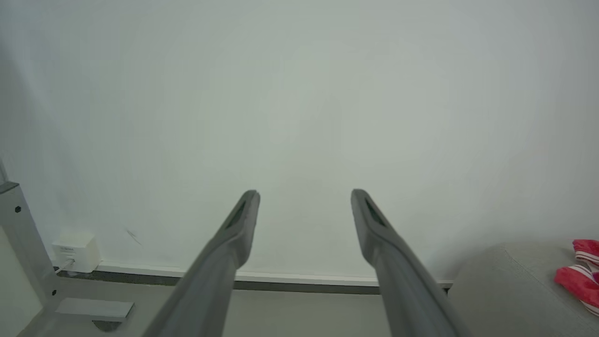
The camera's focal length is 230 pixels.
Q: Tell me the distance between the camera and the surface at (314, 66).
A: 18.6 inches
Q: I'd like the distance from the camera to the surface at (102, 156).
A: 20.3 inches
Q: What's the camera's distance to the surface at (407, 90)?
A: 19.8 inches
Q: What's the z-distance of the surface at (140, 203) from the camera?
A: 22.4 inches
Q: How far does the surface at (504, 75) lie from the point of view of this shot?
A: 19.7 inches
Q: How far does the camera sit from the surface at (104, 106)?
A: 18.7 inches
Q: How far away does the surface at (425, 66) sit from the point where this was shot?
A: 19.1 inches
